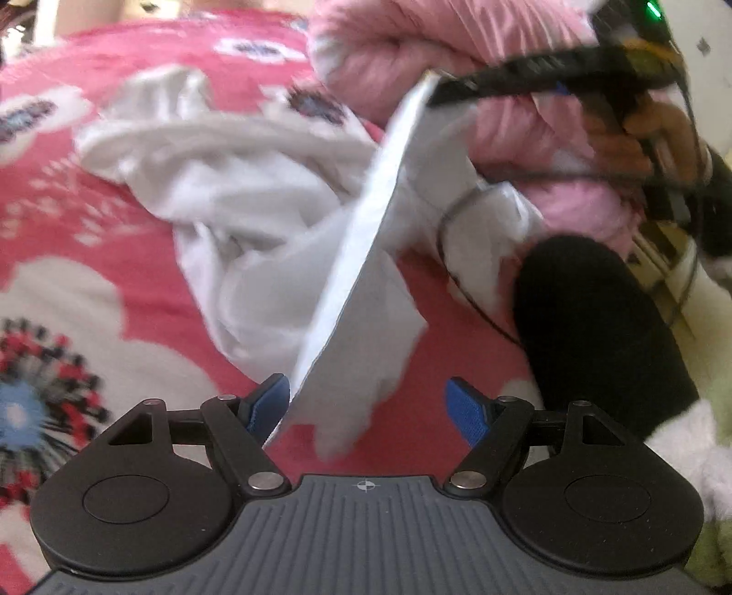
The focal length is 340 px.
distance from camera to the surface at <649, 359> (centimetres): 22.4
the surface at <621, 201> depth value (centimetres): 47.7
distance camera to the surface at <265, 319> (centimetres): 19.5
